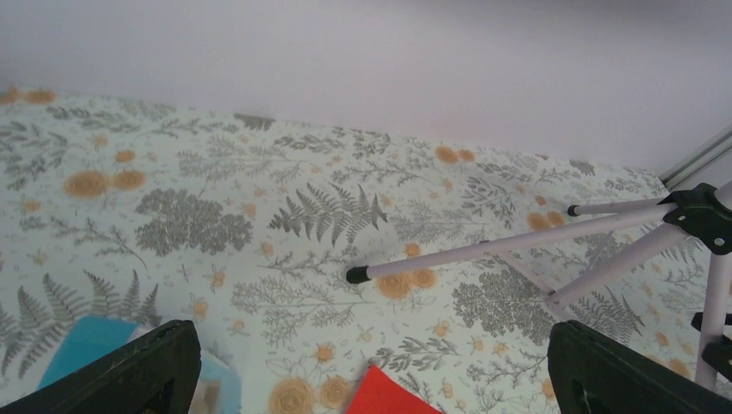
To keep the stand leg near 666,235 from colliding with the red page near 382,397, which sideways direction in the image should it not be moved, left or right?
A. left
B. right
A. left
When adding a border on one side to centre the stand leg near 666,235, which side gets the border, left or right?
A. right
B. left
A. right
